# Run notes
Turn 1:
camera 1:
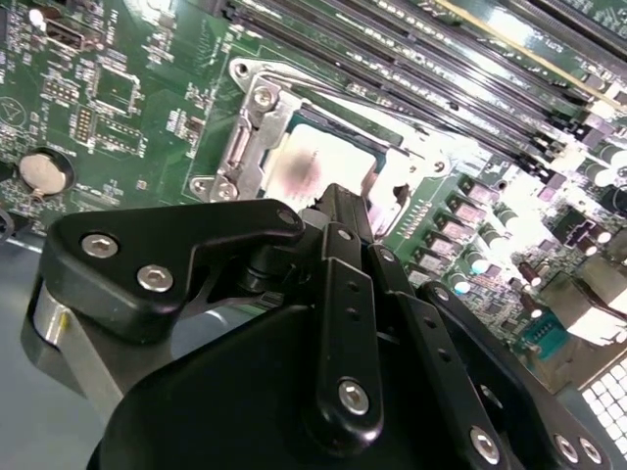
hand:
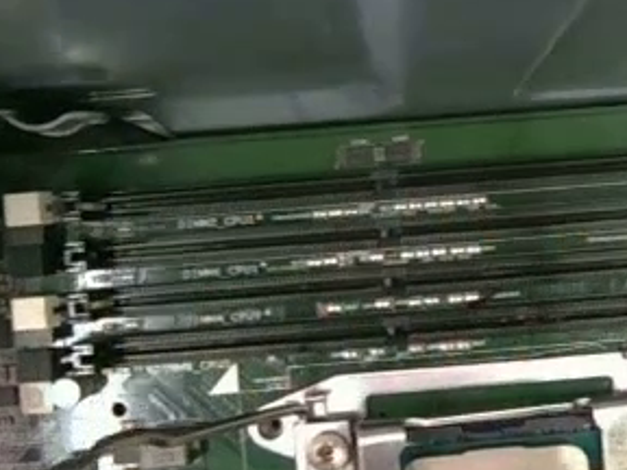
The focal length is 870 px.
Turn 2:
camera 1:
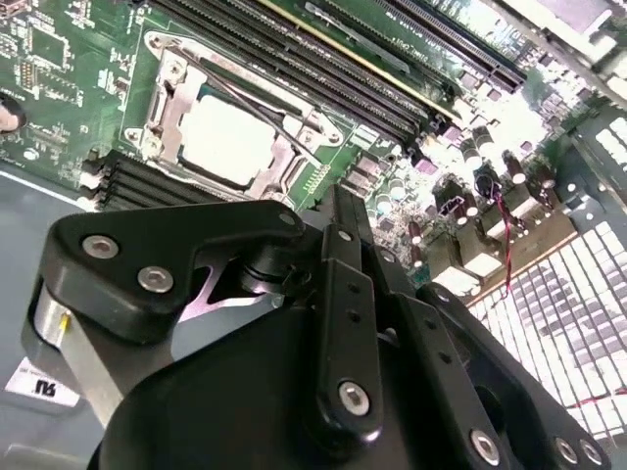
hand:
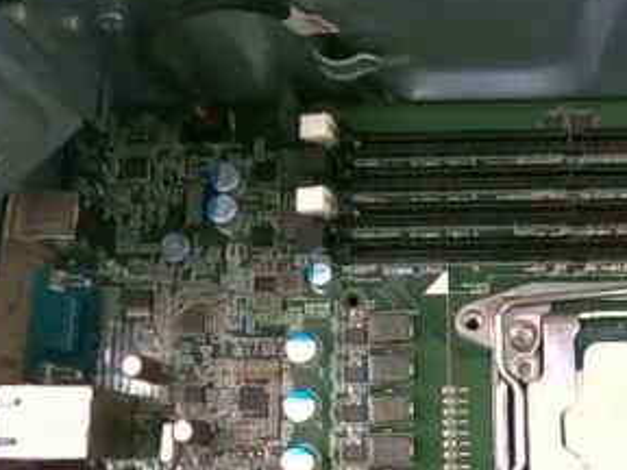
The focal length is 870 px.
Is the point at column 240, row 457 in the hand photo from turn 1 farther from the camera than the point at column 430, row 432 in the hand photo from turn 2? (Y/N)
N
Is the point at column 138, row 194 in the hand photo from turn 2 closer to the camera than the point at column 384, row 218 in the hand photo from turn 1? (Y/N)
N
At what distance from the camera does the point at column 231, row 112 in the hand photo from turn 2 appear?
roughly 256 millimetres
